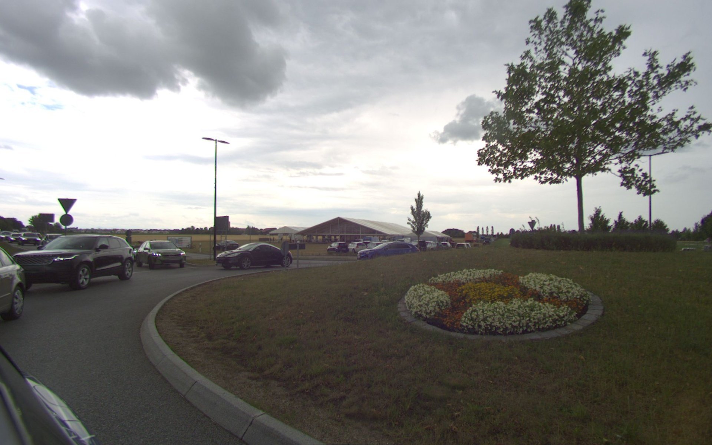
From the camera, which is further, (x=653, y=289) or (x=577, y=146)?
(x=577, y=146)

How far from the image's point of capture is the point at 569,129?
9445 mm

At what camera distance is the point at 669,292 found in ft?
17.2

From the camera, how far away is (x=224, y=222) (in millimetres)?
25307

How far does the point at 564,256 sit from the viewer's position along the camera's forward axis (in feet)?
28.2

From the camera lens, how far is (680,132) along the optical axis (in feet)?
31.4

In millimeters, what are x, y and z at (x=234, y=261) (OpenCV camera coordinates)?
(-5726, 1949, 18239)

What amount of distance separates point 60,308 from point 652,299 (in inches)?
432

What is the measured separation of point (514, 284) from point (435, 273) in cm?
191

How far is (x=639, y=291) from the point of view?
5.35 m

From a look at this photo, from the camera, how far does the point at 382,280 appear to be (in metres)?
7.50

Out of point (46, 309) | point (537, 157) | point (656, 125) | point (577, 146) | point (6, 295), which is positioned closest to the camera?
point (6, 295)

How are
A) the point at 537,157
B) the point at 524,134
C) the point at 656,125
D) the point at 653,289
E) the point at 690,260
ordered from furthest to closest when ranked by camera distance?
the point at 524,134, the point at 537,157, the point at 656,125, the point at 690,260, the point at 653,289

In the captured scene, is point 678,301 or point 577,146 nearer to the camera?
point 678,301

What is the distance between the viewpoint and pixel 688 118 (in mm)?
9450

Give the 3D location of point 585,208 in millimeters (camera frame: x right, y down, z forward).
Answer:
(7290, -394, 11476)

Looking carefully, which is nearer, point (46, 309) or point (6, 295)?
point (6, 295)

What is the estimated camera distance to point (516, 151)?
1136 centimetres

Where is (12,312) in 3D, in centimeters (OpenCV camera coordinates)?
(-631, 165, 691)

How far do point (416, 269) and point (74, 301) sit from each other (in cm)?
847

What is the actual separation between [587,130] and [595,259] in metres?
3.68

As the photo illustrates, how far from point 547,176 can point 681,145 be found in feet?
12.9

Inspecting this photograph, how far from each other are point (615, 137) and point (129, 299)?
13485 mm
